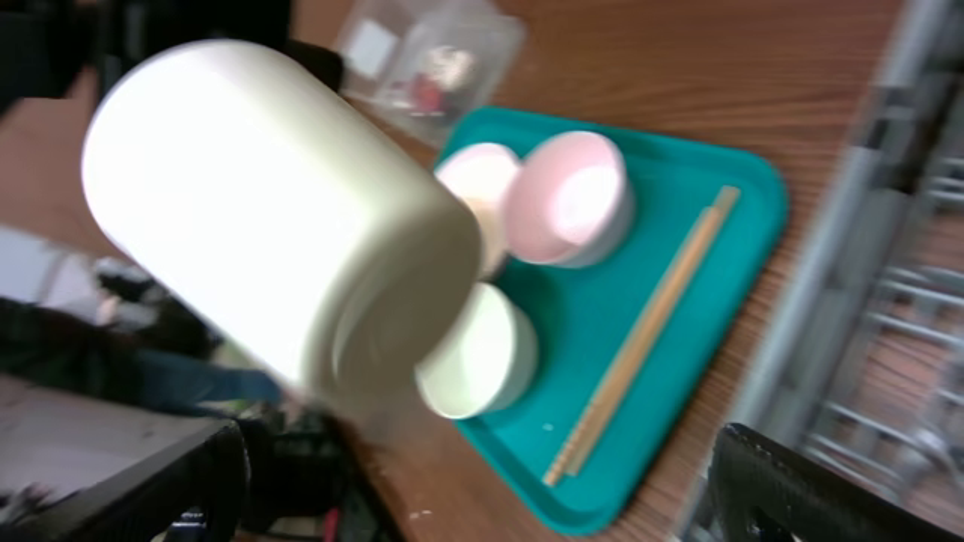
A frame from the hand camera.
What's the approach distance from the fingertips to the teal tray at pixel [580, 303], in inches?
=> 11.5 in.
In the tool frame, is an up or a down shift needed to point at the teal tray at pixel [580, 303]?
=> Down.
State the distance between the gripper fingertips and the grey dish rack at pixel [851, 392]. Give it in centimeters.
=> 25.4 cm.
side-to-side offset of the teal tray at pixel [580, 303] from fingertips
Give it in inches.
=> Right by 3.3 in.
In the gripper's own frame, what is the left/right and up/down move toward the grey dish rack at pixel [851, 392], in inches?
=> Right by 7.7 in; down by 3.7 in.
